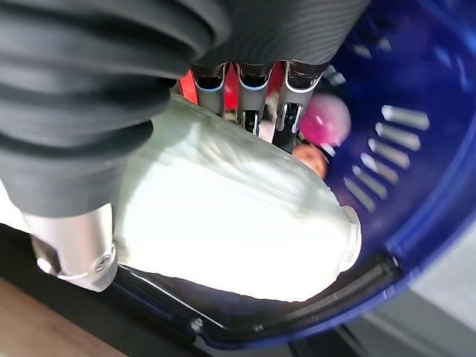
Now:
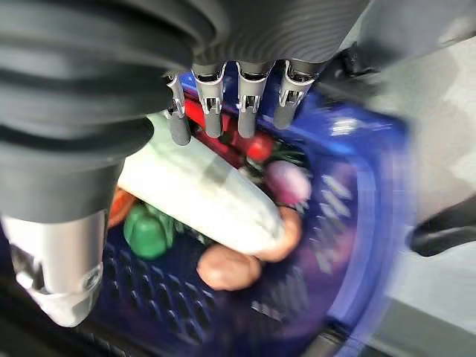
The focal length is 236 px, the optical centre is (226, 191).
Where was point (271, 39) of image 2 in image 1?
on the gripper
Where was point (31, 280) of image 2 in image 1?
on the gripper
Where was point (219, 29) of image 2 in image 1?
on the gripper
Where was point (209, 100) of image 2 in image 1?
moved
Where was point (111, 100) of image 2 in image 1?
on the gripper
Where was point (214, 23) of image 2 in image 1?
on the gripper
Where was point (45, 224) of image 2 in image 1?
on the gripper
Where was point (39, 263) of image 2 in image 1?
on the gripper
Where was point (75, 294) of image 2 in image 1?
on the gripper
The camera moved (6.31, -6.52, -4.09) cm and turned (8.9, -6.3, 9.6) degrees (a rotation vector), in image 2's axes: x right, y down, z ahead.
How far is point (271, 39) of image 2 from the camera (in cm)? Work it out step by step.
Same point in image 1: it moves with the camera, so can't triangulate
Depth by eye ≈ 7.8 cm
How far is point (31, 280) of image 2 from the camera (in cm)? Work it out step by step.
Same point in image 1: it moves with the camera, so can't triangulate
Depth by eye ≈ 6.1 cm
